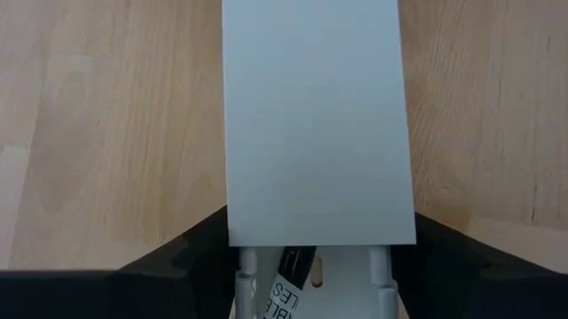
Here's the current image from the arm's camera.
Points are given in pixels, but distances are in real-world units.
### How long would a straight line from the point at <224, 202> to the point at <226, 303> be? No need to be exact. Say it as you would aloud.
sixty millimetres

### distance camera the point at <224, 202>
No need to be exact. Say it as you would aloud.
one hundred thirty-five millimetres

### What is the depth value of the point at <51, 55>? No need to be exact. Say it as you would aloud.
one hundred fifty-five millimetres

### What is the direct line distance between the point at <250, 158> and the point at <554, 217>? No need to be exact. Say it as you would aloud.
one hundred twenty-four millimetres

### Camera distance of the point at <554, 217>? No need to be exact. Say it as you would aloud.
one hundred fourteen millimetres

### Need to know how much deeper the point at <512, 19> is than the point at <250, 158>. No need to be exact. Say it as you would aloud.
forty-three millimetres

